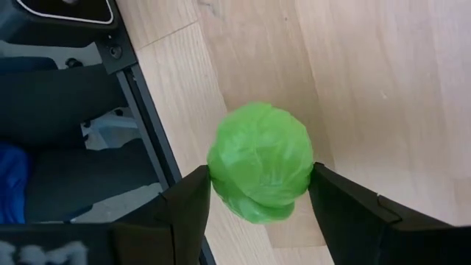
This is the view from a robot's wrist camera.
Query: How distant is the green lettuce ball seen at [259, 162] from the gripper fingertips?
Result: 0.7 in
